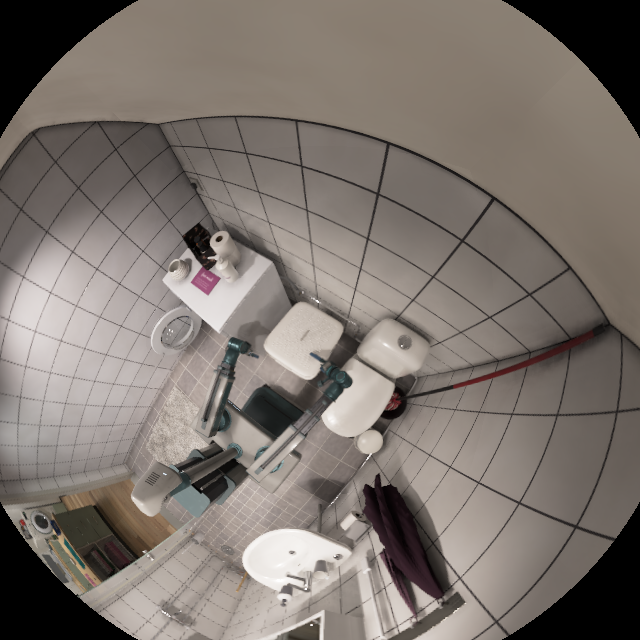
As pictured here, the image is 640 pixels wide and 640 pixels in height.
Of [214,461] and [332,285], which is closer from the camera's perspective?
[214,461]

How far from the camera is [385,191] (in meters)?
0.483

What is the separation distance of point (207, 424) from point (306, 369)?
0.573m

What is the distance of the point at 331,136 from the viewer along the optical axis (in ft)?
1.342

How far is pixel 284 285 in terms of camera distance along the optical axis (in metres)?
1.749

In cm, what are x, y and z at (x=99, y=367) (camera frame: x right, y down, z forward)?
(-154.7, 33.3, 98.0)

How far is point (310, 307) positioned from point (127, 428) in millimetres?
2187

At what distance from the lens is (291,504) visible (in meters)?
1.431

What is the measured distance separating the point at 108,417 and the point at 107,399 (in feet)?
0.783

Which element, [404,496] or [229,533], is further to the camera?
[229,533]

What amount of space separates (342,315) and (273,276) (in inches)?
20.38

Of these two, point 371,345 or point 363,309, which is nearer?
point 371,345

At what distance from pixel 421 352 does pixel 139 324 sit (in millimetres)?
1793

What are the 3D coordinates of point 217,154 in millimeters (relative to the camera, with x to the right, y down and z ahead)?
(-425, -687, 672)

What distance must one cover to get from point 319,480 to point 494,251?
1902 millimetres

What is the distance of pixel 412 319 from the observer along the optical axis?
969 mm

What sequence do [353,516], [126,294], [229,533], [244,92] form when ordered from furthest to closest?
[229,533] → [126,294] → [353,516] → [244,92]

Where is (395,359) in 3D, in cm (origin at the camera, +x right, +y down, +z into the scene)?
(35.1, 18.4, 98.2)

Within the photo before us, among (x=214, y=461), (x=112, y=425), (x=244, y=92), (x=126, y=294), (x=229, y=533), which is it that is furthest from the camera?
(x=229, y=533)

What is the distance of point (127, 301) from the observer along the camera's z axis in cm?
105.1

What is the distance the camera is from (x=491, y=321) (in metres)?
0.605

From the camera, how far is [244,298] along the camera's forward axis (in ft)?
3.588

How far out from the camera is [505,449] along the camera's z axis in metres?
0.428
